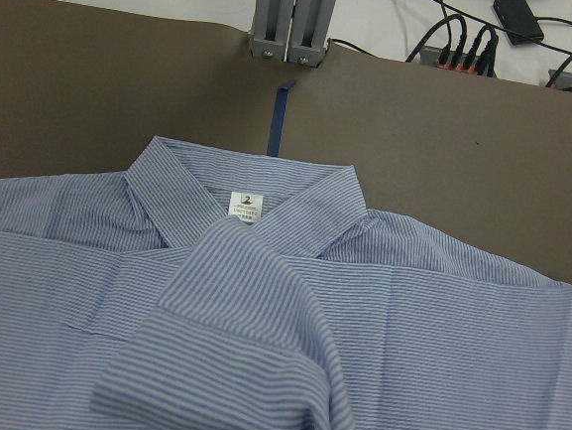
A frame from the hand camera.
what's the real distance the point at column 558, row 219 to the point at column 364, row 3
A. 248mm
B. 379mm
B
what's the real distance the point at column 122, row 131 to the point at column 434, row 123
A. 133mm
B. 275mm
B
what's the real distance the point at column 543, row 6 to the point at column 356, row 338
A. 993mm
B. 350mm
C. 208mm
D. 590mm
D
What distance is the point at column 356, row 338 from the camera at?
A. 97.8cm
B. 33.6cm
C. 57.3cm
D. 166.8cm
B
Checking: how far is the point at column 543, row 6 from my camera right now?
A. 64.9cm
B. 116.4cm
A
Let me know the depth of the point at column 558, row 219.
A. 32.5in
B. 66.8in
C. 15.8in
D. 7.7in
C
